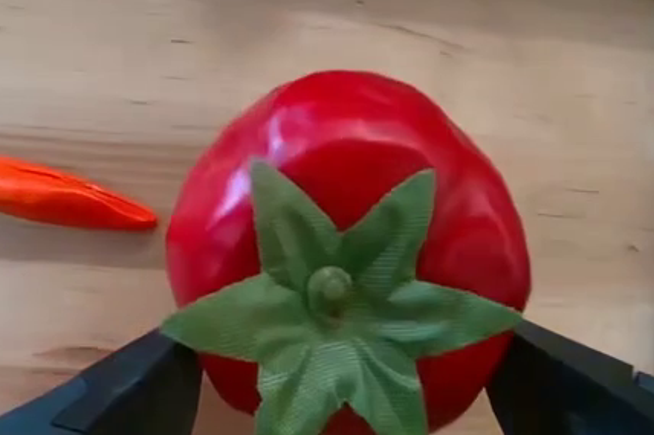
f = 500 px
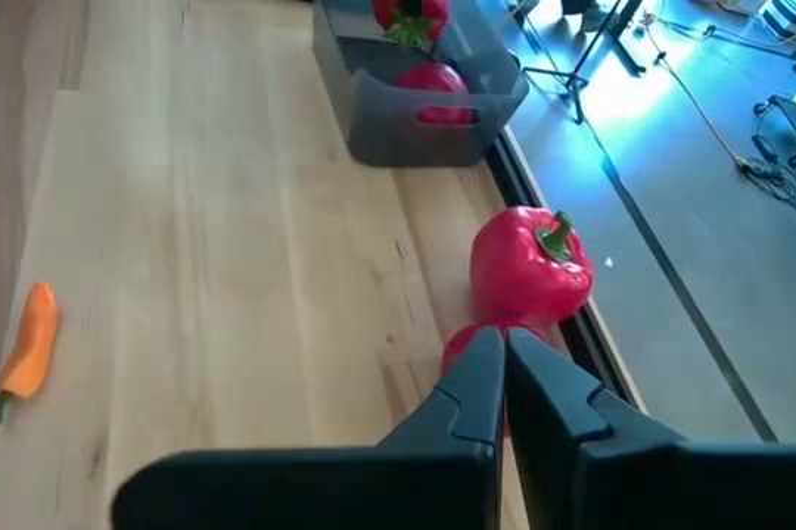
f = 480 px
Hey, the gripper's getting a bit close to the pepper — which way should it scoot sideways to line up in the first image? Left
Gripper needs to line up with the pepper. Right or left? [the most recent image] Right
